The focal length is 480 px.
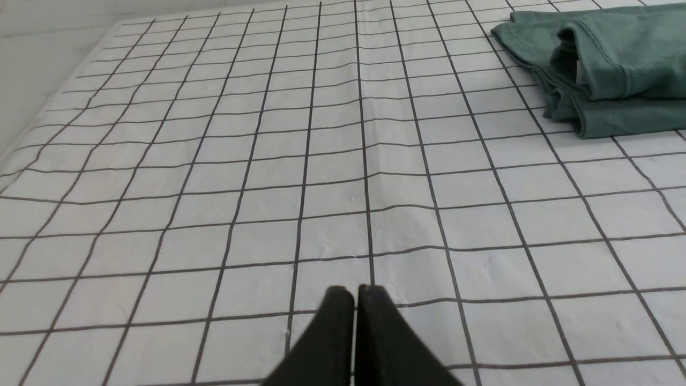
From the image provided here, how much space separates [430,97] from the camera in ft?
1.473

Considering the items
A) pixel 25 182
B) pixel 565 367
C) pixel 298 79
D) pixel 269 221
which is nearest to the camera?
pixel 565 367

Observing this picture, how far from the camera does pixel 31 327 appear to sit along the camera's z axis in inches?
11.25

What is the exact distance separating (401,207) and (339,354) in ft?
0.840

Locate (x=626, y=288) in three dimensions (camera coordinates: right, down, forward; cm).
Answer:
(15.4, 4.9, 26.7)

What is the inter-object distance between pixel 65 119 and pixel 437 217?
387 mm

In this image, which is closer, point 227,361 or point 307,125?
point 227,361

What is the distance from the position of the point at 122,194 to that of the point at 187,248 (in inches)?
3.73

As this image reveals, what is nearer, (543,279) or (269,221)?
(543,279)

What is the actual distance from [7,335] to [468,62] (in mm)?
443

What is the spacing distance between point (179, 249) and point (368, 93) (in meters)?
0.236

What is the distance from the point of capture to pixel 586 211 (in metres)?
0.314

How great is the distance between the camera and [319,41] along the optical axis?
1.897 feet

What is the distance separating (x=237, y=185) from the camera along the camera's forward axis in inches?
14.72

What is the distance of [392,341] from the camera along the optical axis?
8.8 cm

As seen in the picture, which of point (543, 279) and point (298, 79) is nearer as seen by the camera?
point (543, 279)

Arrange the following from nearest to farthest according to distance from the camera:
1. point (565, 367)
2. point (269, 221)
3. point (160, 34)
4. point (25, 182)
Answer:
point (565, 367) → point (269, 221) → point (25, 182) → point (160, 34)

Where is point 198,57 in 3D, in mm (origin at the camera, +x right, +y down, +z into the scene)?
(-172, -167, 571)

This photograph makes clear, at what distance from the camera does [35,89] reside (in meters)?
0.567

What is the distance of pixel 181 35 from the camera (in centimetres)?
63.2

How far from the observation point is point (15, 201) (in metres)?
0.386

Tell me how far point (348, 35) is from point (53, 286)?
1.373ft

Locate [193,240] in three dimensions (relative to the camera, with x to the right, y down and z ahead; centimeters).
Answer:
(-10.3, 2.9, 33.1)
